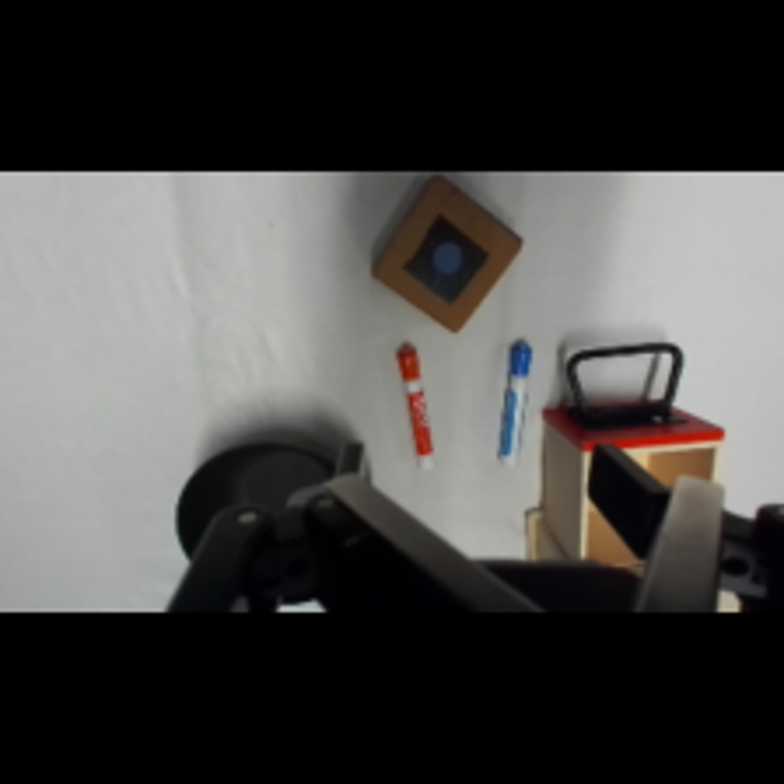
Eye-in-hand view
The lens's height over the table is 15.5 inches.
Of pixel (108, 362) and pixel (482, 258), pixel (108, 362) is lower.
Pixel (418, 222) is 1.5 inches above the table.
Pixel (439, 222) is 1.5 inches above the table.
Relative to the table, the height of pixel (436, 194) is 1.5 inches.
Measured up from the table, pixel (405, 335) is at 0.0 inches.
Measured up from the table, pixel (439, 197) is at 1.5 inches.
